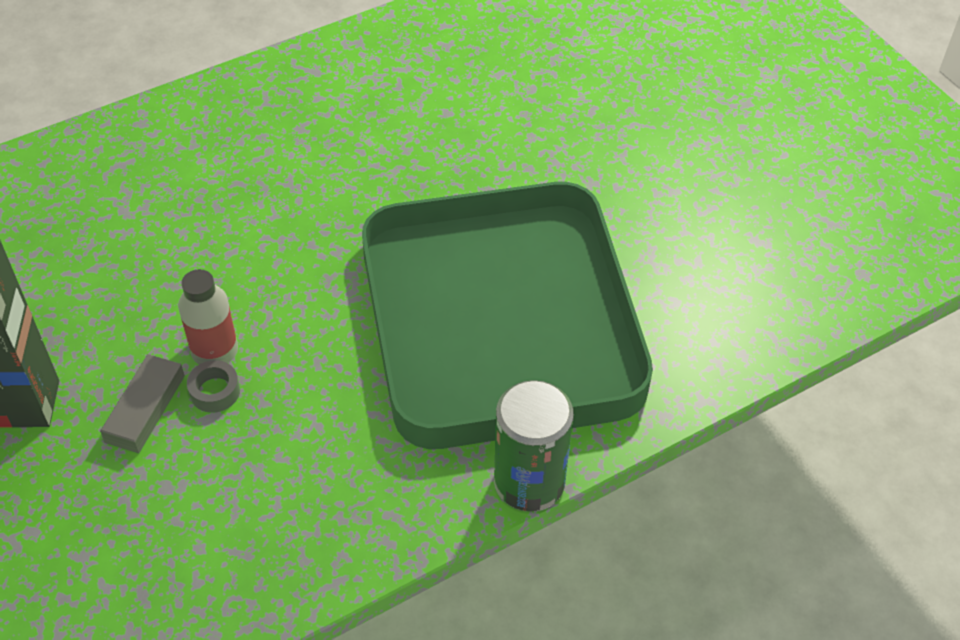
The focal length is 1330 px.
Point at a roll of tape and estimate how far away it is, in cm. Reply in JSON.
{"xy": [207, 374], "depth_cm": 129.4}
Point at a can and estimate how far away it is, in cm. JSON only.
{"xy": [532, 445], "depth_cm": 112.1}
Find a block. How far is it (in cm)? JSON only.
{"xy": [142, 403], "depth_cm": 125.6}
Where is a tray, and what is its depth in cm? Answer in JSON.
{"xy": [501, 309], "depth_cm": 135.4}
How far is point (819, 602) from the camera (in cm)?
186.2
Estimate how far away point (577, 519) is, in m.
1.939
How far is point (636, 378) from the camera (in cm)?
130.3
